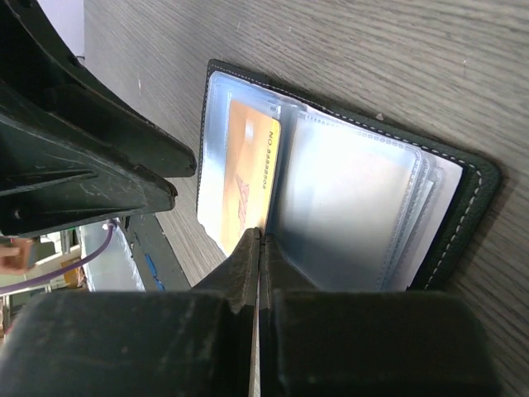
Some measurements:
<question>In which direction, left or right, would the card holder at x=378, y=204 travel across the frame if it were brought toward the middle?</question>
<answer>left</answer>
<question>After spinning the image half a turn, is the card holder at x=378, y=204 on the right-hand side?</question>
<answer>no</answer>
